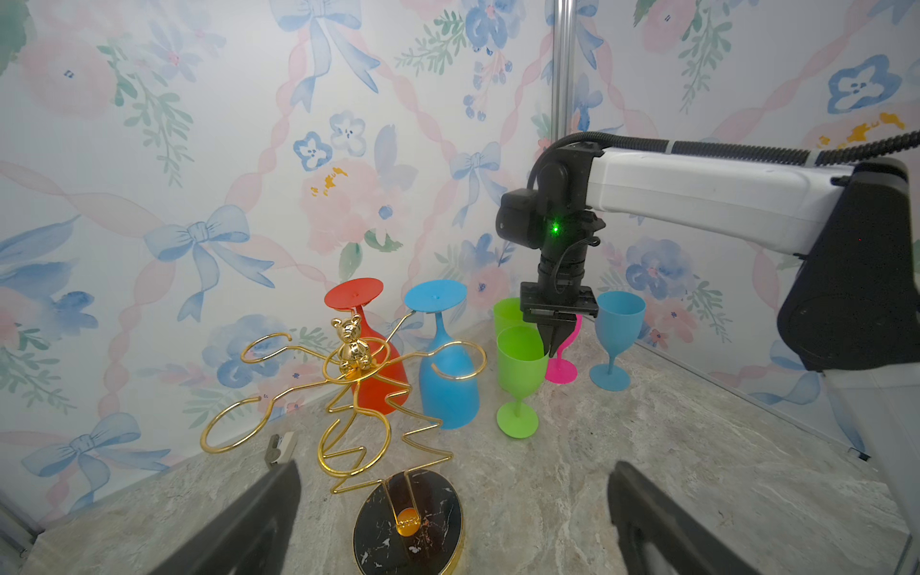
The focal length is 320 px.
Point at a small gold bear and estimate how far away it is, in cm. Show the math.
Location: (356, 352)
Edge pixels: (347, 319), (357, 369)
Size in pixels = √((357 − 347)² + (369 − 319)²) = 51 px
Physical size ≈ 4.8 cm
Depth = focal length × physical size / size in pixels = 320 × 4.8 / 51 = 30.1 cm
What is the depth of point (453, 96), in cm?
68.0
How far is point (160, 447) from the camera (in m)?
0.603
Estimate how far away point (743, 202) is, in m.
0.263
